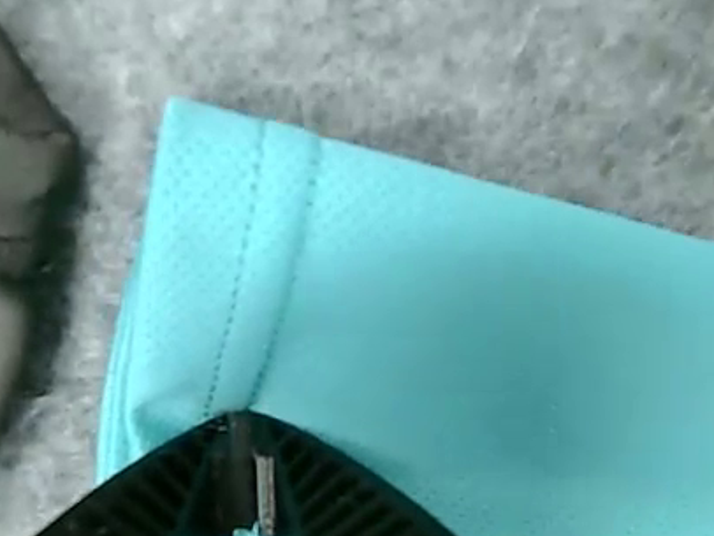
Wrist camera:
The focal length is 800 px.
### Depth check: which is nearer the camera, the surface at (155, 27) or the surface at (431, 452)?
the surface at (155, 27)

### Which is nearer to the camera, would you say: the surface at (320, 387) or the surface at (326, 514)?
the surface at (326, 514)

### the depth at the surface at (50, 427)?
12.6 cm

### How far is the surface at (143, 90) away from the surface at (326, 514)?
6.2 cm

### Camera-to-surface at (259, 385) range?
12.3 cm

